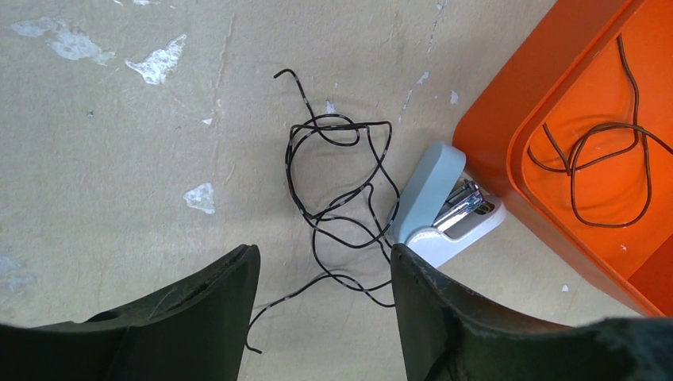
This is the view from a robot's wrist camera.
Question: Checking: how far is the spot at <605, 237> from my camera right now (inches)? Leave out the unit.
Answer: 9.2

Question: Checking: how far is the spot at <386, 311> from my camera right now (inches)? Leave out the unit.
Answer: 8.9

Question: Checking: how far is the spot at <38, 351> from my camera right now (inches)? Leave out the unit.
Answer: 1.7

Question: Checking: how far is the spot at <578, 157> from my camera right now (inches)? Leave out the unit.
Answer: 8.4

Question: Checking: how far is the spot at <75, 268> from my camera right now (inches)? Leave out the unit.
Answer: 7.3

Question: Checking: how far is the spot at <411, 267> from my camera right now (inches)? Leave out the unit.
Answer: 4.4

